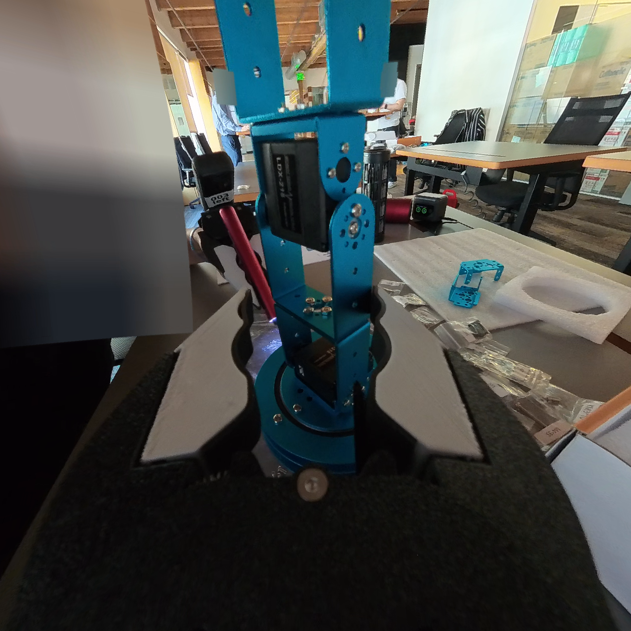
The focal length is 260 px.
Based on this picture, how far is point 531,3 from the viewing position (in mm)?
3613

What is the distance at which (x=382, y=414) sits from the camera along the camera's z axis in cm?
6.9

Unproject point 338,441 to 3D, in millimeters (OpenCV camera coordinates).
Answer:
(14, 75, 159)

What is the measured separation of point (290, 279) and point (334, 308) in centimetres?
5.1

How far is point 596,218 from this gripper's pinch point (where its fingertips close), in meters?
3.96

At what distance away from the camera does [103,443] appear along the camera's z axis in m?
0.06

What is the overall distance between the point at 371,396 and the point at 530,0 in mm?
6319

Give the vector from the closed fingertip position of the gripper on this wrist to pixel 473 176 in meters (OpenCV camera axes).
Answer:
(0.922, -0.793, 1.389)

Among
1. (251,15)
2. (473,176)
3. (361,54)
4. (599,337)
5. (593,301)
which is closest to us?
(361,54)

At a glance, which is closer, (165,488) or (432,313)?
(165,488)

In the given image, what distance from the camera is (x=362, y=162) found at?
0.321 feet

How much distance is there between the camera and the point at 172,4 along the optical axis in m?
4.69

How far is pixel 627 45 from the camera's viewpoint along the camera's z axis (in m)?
2.86

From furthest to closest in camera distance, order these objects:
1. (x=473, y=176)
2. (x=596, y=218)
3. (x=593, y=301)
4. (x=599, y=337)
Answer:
(x=596, y=218), (x=473, y=176), (x=593, y=301), (x=599, y=337)

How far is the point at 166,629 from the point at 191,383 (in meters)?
0.05

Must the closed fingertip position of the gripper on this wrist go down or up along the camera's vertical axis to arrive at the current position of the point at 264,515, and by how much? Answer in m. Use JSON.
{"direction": "down", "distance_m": 0.051}

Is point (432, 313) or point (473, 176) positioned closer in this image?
point (432, 313)

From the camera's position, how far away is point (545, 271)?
1.318 feet

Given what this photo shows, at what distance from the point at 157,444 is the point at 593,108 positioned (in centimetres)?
288.9

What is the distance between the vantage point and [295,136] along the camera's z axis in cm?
9.6

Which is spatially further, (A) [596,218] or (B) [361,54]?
(A) [596,218]

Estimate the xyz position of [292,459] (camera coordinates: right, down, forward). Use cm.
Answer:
(-1.4, 8.7, 15.9)

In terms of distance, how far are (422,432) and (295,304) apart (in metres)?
0.10

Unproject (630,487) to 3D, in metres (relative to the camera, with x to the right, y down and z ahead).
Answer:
(0.148, 0.081, 0.125)

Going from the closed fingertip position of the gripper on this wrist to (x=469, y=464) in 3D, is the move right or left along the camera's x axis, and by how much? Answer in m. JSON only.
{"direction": "right", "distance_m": 0.035}

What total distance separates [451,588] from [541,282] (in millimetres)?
484

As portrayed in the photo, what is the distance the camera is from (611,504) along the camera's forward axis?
0.13 metres
